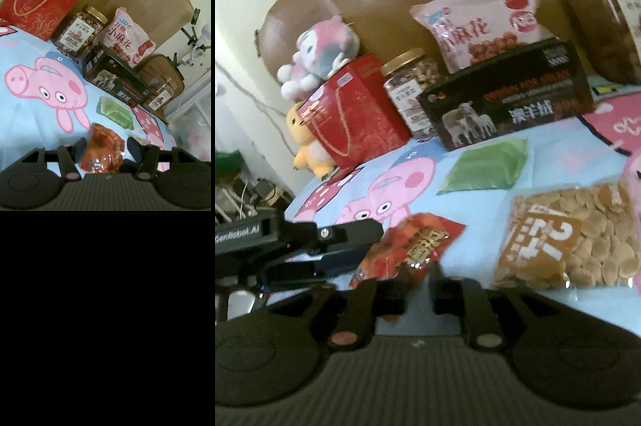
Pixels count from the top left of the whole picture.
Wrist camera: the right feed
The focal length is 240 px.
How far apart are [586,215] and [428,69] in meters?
0.358

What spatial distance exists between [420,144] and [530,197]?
279 millimetres

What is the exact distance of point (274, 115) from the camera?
0.689 metres

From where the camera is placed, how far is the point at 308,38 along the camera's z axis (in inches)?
14.53

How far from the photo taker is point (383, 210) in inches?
11.08

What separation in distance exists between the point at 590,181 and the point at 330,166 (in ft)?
1.997

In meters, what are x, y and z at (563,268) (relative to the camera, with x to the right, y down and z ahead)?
(0.066, 0.027, 0.105)

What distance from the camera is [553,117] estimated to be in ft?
0.740

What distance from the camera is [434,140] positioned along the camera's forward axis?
383 millimetres

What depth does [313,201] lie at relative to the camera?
19.63 inches

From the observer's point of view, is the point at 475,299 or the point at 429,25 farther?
the point at 429,25

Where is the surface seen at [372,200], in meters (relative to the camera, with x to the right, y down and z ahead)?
(-0.072, -0.016, 0.314)

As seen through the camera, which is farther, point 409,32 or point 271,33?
point 271,33

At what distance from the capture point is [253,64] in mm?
556

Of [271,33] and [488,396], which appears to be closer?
[488,396]

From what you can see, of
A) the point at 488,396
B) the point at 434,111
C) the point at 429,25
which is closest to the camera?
the point at 488,396

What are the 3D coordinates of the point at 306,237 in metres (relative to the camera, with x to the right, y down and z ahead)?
(-0.074, 0.015, 0.136)

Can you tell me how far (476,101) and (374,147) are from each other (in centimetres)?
28.4

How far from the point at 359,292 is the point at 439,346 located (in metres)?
0.039

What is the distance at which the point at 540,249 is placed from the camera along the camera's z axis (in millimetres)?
120

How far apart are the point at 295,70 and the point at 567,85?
52.9 centimetres

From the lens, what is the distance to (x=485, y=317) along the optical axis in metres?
0.068

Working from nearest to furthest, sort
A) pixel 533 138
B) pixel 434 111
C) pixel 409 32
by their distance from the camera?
pixel 533 138 < pixel 434 111 < pixel 409 32
